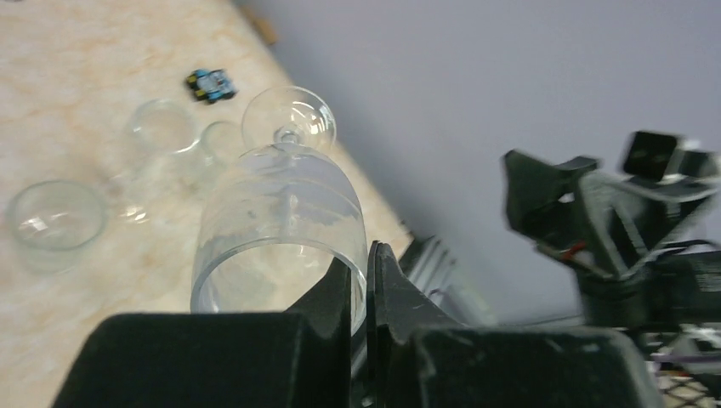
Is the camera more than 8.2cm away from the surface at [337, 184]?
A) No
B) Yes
B
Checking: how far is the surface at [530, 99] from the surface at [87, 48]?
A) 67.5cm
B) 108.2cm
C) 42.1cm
A
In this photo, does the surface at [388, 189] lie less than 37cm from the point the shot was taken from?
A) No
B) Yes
A
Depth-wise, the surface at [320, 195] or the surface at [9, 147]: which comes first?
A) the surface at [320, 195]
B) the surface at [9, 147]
A
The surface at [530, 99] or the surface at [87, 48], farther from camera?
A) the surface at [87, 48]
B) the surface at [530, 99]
B
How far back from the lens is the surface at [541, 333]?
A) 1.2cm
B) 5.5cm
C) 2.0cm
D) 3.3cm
D
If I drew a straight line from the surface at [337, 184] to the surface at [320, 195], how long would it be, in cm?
1.4cm
